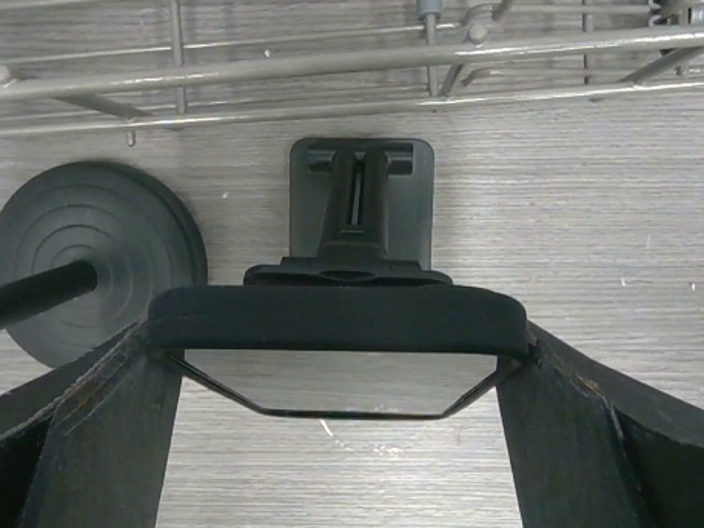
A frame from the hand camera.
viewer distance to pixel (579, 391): 9.4 cm.
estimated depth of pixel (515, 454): 12.8 cm.
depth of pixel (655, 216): 29.4 cm.
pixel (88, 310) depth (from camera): 29.4 cm.
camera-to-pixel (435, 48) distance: 13.0 cm.
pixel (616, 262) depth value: 29.8 cm.
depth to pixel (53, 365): 30.3 cm.
